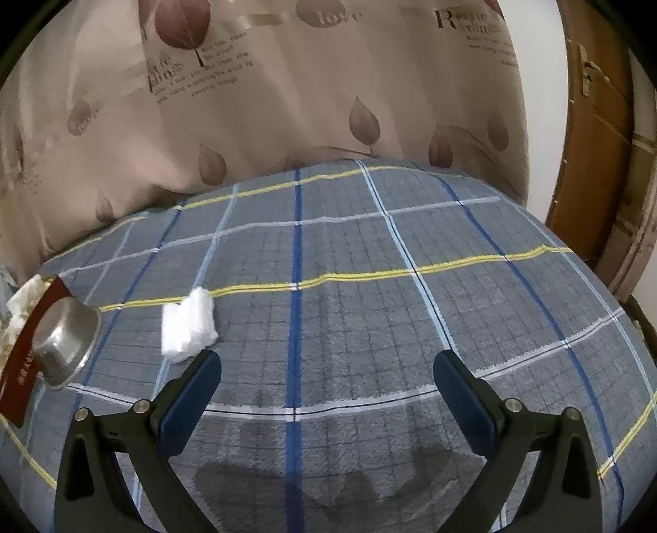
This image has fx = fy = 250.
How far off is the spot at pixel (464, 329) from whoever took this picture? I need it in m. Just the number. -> 0.159
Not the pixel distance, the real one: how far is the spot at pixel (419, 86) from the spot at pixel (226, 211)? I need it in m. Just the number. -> 0.390
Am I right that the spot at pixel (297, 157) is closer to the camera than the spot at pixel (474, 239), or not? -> Nope.
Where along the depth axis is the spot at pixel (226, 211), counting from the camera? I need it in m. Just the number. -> 0.340
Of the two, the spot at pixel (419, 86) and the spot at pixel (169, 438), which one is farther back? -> spot at pixel (419, 86)
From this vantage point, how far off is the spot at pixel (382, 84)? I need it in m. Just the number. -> 0.325
